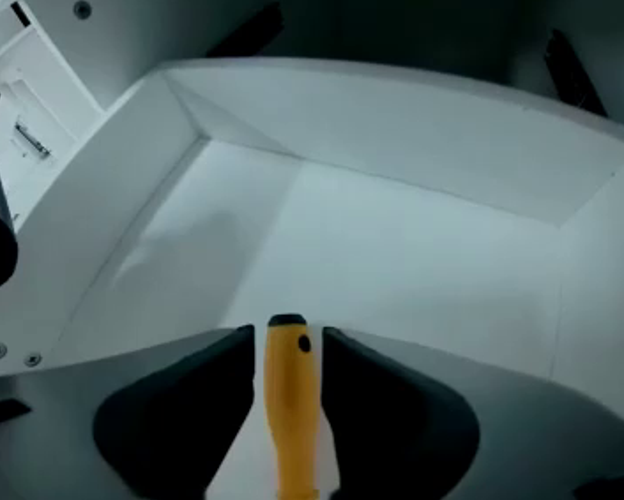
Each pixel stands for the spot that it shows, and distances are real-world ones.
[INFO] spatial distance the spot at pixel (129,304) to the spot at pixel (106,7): 223 mm
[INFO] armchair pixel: Not found
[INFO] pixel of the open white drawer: (433,250)
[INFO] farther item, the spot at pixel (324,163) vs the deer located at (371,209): Can't see any deer
